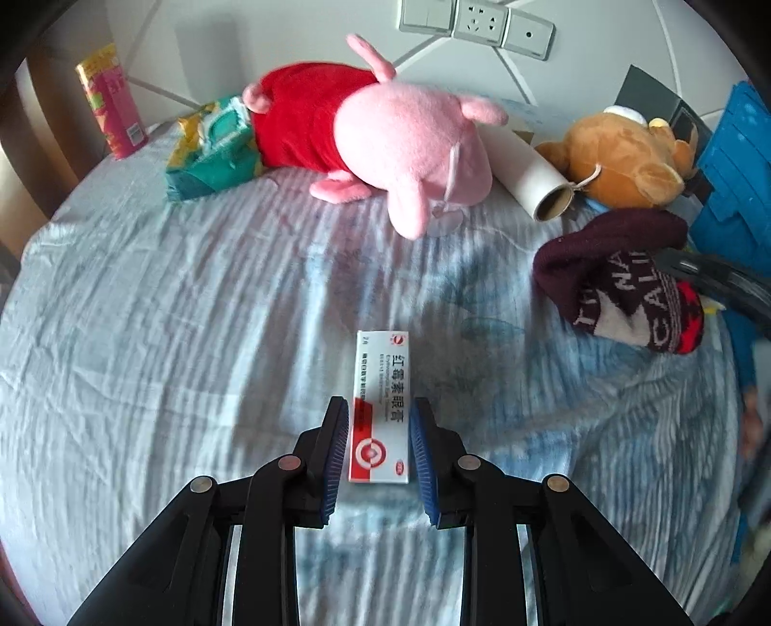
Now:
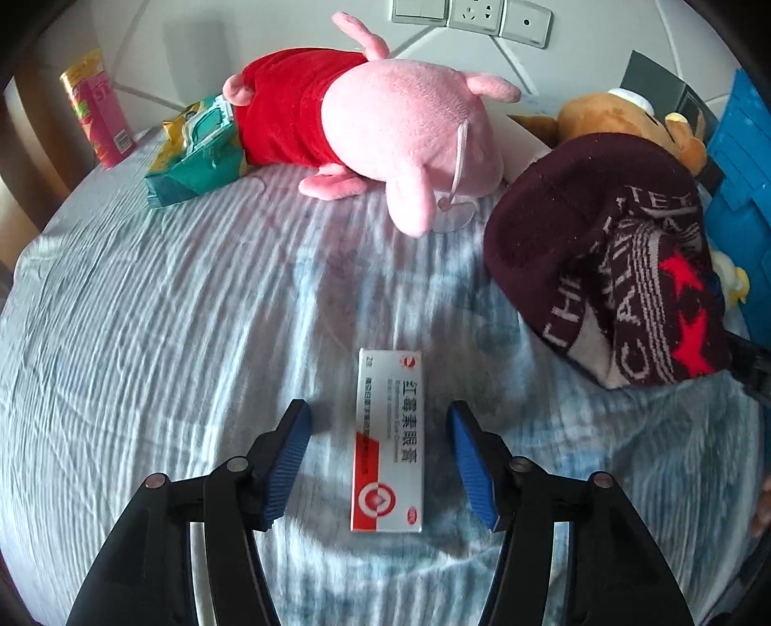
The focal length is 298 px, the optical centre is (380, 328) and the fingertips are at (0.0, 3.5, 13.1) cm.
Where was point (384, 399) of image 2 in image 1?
[377, 370]
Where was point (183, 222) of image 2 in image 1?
[202, 216]
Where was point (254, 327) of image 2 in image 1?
[271, 312]
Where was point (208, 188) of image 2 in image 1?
[225, 186]
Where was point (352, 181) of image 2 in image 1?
[358, 187]
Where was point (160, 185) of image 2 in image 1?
[179, 181]
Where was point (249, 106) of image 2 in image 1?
[267, 113]
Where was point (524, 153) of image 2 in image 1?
[518, 163]
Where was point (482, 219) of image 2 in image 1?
[472, 225]
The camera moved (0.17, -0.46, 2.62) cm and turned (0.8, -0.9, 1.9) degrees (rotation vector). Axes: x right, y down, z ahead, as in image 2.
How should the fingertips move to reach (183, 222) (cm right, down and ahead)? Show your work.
Match in image 1: (202, 216)
Lens distortion: too large to triangulate
Depth ≈ 17.9 cm
Right of the camera ≈ -14.9 cm
Down from the camera ≈ -8.1 cm
From the fingertips = (right, down, depth) − fingertips = (-14.9, -8.1, 17.9) − (0.0, 3.5, 13.1) = (-14.9, -11.6, 4.8) cm
Between the fingers? no
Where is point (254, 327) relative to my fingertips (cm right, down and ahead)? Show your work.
Match in image 1: (271, 312)
Lens distortion: too large to triangulate
Depth ≈ 14.0 cm
Right of the camera ≈ -6.3 cm
Down from the camera ≈ -0.1 cm
From the fingertips = (right, down, depth) − fingertips = (-6.3, -0.1, 14.0) − (0.0, 3.5, 13.1) = (-6.3, -3.6, 0.9) cm
Between the fingers? no
